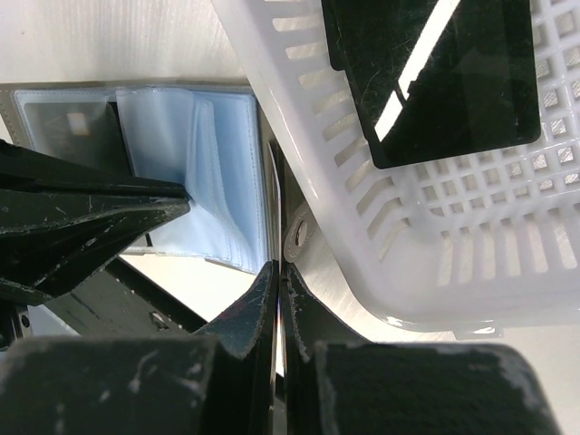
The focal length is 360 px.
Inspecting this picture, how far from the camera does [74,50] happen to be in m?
0.194

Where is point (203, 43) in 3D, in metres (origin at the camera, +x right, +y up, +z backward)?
(-0.039, 0.079, -0.158)

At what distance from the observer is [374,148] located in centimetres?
13.2

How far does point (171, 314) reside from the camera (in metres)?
0.267

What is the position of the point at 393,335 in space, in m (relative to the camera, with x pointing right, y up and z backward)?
(0.053, -0.059, -0.180)

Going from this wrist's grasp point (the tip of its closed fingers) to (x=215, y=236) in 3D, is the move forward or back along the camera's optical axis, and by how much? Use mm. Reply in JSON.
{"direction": "forward", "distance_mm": 48}

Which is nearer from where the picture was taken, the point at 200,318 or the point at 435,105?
the point at 435,105

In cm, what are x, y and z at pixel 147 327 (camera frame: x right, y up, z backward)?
(-11.6, -8.7, -28.6)

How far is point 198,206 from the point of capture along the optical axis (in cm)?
19.1

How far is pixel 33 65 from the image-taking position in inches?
8.49

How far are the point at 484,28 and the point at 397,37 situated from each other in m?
0.025

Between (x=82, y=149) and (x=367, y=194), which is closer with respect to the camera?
(x=367, y=194)

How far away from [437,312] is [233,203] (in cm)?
10.6

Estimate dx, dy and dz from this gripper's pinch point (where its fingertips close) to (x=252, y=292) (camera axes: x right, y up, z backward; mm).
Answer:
(-8, -1, 42)

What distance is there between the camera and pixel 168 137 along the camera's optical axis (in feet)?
0.586

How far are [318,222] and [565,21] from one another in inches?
3.62

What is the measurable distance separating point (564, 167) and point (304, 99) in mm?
88

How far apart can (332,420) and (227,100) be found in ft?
0.484

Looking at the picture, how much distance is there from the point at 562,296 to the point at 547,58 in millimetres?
71

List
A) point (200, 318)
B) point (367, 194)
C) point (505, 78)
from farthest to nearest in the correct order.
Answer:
point (200, 318), point (367, 194), point (505, 78)

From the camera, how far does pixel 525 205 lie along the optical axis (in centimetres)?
12.6

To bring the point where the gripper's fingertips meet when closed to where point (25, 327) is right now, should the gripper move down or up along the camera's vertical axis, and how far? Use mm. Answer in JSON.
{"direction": "down", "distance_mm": 28}

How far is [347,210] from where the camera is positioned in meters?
0.121

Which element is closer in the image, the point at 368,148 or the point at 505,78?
the point at 505,78

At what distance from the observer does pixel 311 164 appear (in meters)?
0.113

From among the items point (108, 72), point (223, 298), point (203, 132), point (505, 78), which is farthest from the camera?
point (223, 298)

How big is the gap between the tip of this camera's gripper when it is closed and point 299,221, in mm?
29
